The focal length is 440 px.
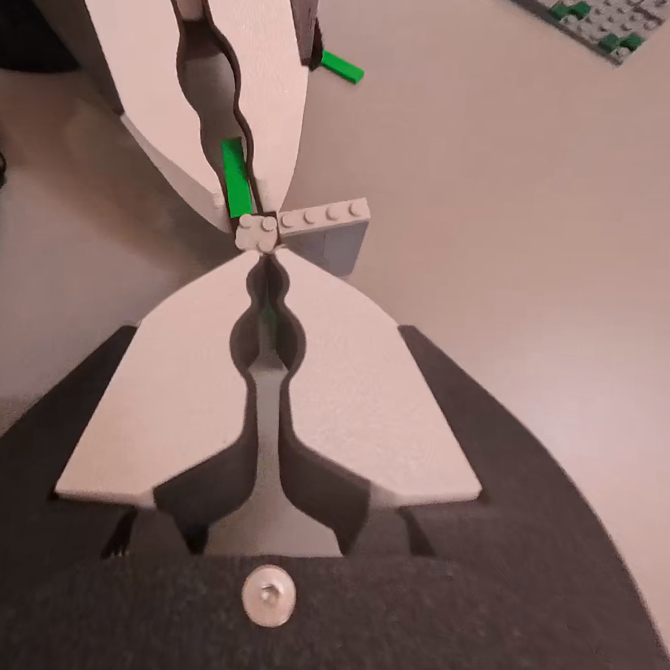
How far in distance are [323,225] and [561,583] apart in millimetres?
119

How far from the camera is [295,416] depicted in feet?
0.253

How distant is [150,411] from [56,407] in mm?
16

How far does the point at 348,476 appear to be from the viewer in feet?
0.230

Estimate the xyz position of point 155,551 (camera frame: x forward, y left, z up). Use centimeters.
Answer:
(5.7, 2.4, -2.7)

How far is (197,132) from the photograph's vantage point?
140 mm

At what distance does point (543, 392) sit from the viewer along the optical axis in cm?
21.7

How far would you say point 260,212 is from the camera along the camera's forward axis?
155mm

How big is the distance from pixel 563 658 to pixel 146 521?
49mm

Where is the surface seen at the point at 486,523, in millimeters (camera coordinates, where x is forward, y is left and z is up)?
(68, -19, -25)

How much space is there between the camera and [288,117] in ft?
0.474

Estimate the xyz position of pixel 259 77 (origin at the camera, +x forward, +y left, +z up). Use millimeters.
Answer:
(138, 26, 87)

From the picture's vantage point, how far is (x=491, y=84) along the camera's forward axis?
0.245 meters

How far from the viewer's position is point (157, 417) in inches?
2.89

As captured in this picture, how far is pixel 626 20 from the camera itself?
0.830 ft

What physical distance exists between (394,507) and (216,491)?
27 millimetres
